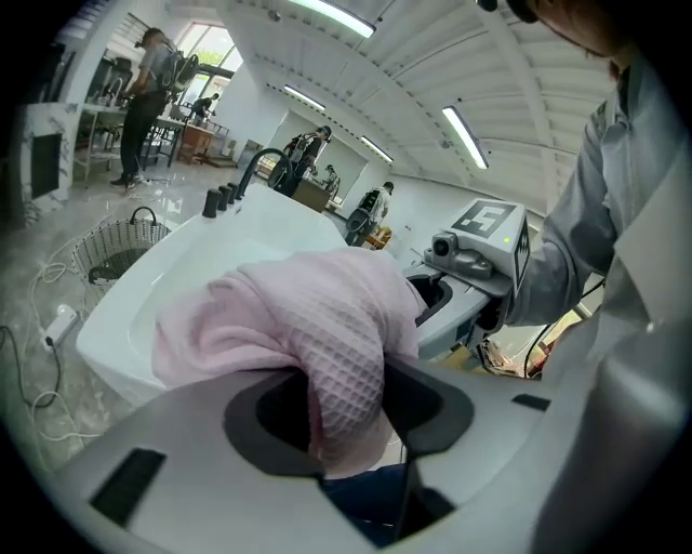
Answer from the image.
what depth is the spot at <323, 136> at roughly 1.86 m
Which is the closer of the two, the spot at <241, 209> or the spot at <212, 158>? the spot at <241, 209>
how far away is the spot at <293, 185> from the camera in this shot roughly 2.21 m
I want the one farther from the camera, the spot at <321, 133> or the spot at <377, 179>. the spot at <377, 179>
please estimate depth for the spot at <309, 188> roughly 2.03 m
